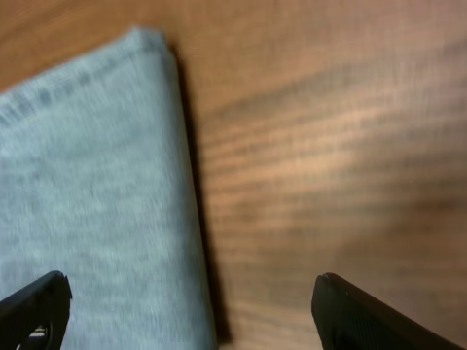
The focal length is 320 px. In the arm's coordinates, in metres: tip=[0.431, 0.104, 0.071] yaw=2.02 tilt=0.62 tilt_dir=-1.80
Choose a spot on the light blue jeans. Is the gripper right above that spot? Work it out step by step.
Light blue jeans: at (45, 176)
Going straight down, the gripper lands at: (267, 232)
Gap right in the image: about -0.149 m
Gap up in the image: about 0.026 m
Image right, in the arm's axes = (cos(yaw), sin(yaw)) = (cos(2.02), sin(2.02)) = (-0.434, 0.901)
Image up, in the arm's axes = (-sin(yaw), cos(yaw)) = (-0.901, -0.434)
Move = gap right * image right + gap up * image up = -0.149 * (-0.434, 0.901) + 0.026 * (-0.901, -0.434) = (0.041, -0.146) m
New position = tip + move = (0.431, 0.104) + (0.041, -0.146) = (0.472, -0.042) m
Length of the move = sqrt(0.041^2 + (-0.146)^2) = 0.152 m
Lined up (within 0.02 m)? 0.152 >= 0.02, so no
